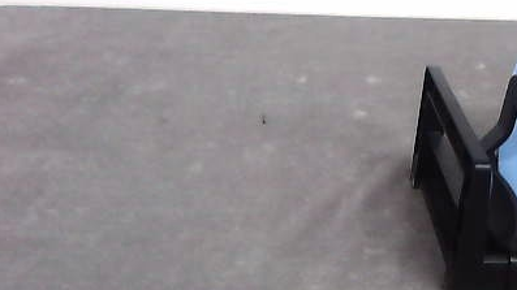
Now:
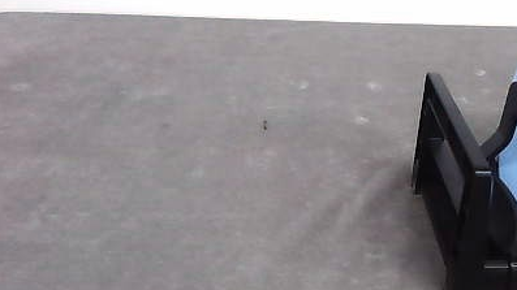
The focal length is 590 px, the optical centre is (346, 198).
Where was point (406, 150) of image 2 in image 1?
[406, 144]
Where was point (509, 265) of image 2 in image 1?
[509, 260]
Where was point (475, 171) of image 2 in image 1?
[475, 164]
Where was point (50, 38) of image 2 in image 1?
[47, 32]
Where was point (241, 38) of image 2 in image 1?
[240, 31]
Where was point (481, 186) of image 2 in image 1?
[480, 180]
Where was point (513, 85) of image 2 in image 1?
[513, 78]
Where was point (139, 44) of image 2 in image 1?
[138, 38]
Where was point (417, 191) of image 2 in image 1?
[416, 186]
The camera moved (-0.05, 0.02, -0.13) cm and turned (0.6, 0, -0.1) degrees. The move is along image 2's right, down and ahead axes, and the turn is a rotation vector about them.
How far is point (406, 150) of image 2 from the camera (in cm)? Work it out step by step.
Match in image 1: (406, 144)
Lens distortion: small
Without the rotation = (406, 144) rotated by (-0.6, 0, 0.1) degrees = (406, 150)
Shift in x = 406 - 406 = 0 px, too small to triangulate
Depth ~ 44.5 cm
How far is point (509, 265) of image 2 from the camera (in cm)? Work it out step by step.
Match in image 1: (509, 260)
Lens distortion: small
Without the rotation = (509, 260) rotated by (-0.6, 0, 0.1) degrees = (509, 267)
Shift in y = 267 - 265 = 2 px, too small to triangulate
Depth ~ 29.8 cm
